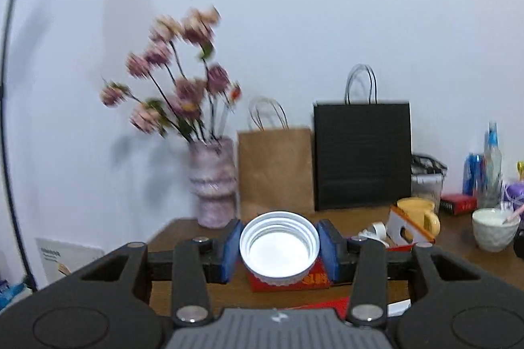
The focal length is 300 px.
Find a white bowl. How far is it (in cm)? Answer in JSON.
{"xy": [495, 232], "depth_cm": 48.4}
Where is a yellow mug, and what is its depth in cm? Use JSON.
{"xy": [419, 212], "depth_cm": 62.5}
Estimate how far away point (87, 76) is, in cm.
88.2
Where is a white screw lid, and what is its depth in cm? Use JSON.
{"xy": [279, 262], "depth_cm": 13.6}
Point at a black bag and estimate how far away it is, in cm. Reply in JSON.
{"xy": [363, 154], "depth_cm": 75.1}
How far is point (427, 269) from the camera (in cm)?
7.7
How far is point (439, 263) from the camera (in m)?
0.09
